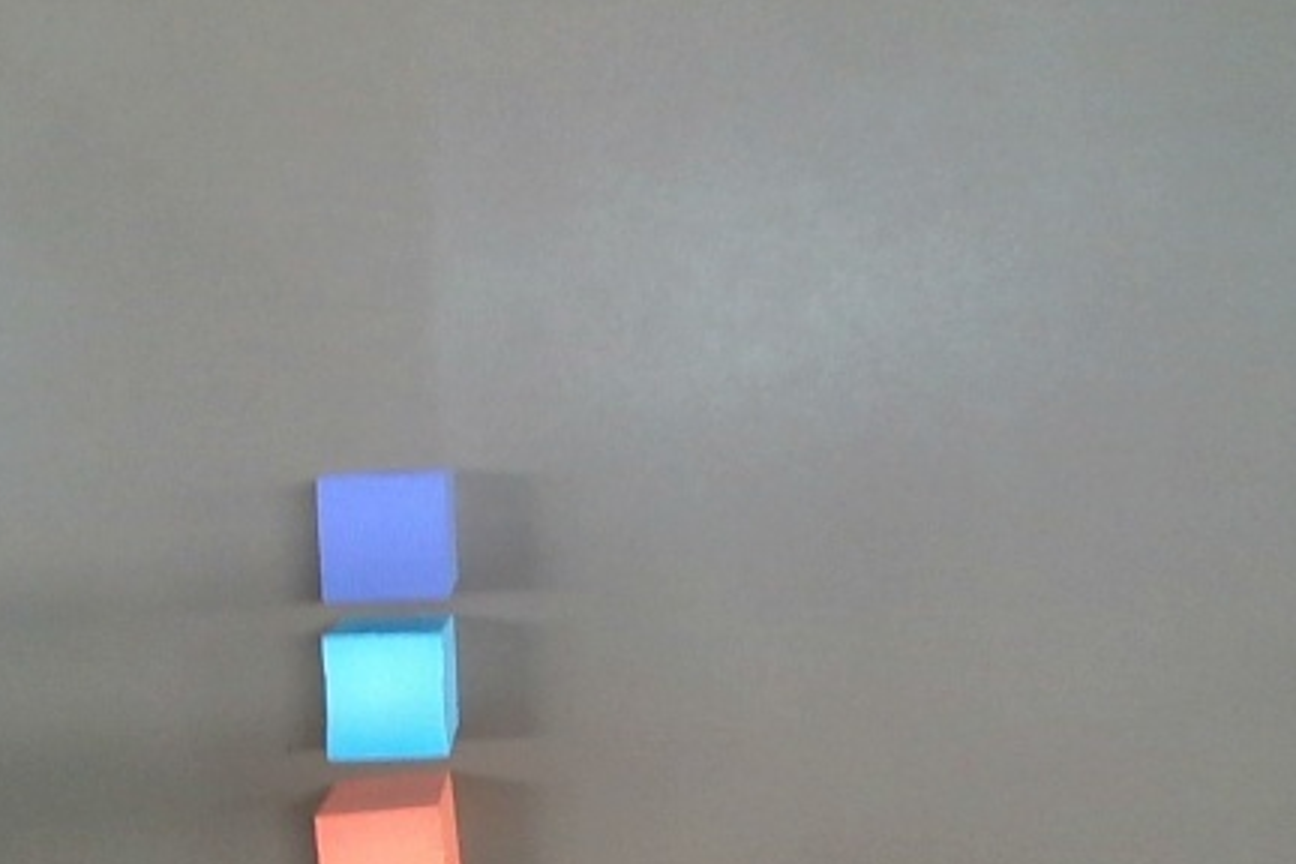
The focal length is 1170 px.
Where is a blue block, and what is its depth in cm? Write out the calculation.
Position in the image: (388, 667)
Edge pixels: (390, 622), (390, 760)
Apparent span = 760 − 622 = 138 px
Actual span ≈ 6.8 cm
Depth = focal length × actual span / apparent span = 1170 × 6.8 / 138 = 57.7 cm
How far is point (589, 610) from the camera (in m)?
0.621
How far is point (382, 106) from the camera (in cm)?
58.3
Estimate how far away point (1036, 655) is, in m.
0.632
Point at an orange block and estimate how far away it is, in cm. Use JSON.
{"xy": [382, 829], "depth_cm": 57.2}
